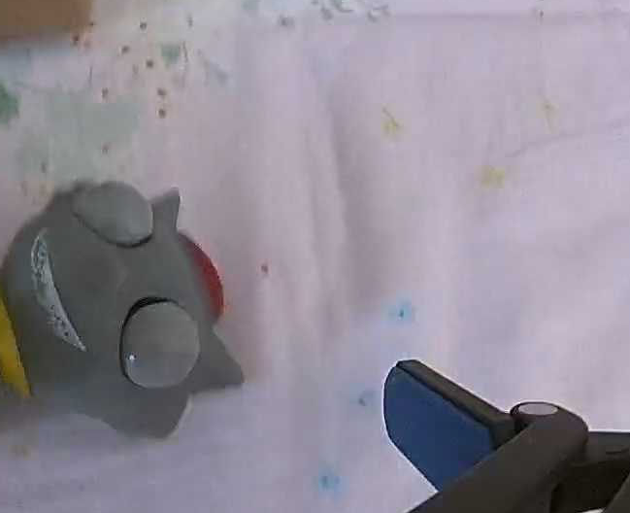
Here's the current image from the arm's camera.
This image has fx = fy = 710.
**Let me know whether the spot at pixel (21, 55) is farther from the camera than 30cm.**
no

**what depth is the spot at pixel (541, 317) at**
approximately 18.8cm

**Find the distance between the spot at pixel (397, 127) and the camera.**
approximately 20.3cm

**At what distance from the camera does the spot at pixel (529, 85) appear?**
approximately 21.8cm

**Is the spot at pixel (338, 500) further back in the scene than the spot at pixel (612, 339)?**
no

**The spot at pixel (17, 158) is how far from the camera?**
approximately 17.9cm

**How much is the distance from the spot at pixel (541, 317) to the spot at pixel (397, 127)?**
approximately 6.6cm

